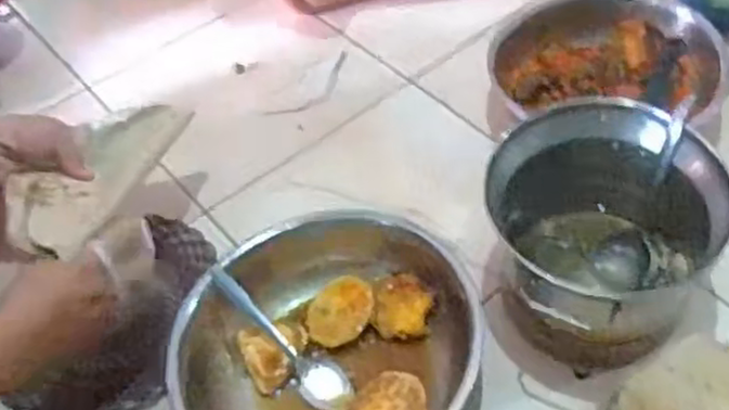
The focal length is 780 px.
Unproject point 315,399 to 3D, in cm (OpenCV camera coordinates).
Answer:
(-3.9, 17.0, 70.3)

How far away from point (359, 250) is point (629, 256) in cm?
26.6

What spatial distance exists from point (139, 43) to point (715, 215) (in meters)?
0.790

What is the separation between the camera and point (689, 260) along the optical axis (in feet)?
2.348

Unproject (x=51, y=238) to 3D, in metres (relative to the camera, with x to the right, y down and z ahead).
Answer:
(-0.266, 0.027, 0.707)

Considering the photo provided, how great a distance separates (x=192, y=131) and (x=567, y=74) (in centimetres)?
45.8

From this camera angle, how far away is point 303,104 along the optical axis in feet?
3.276

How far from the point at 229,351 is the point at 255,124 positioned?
33.7 centimetres

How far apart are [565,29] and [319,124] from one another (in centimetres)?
33.9

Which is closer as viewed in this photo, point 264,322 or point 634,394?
point 634,394

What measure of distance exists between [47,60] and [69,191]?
0.416 m

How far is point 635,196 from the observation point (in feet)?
2.366

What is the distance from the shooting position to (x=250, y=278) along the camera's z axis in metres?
0.742

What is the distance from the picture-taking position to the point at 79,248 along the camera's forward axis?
0.701m

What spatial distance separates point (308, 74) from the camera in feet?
3.336

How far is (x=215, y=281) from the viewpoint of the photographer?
72.2cm

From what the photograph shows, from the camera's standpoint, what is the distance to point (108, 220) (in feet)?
2.363

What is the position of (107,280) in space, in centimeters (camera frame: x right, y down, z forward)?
(-20.3, 5.9, 65.6)

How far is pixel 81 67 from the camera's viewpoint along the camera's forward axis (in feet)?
3.511
